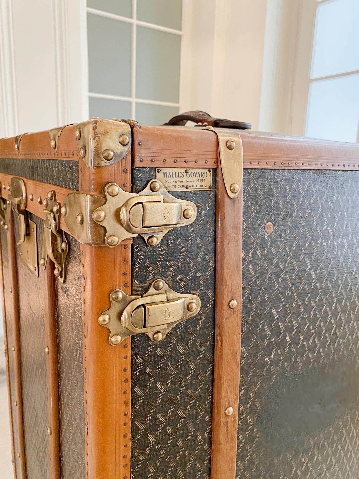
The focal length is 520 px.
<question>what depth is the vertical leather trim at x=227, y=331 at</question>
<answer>approx. 65.5 cm</answer>
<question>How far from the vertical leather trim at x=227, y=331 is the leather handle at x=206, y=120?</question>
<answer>approx. 41.3 cm</answer>
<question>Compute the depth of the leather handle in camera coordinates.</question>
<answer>approx. 90.8 cm</answer>
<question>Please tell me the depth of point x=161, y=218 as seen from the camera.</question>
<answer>approx. 56.8 cm</answer>
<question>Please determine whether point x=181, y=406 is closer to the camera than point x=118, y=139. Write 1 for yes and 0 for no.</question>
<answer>0</answer>
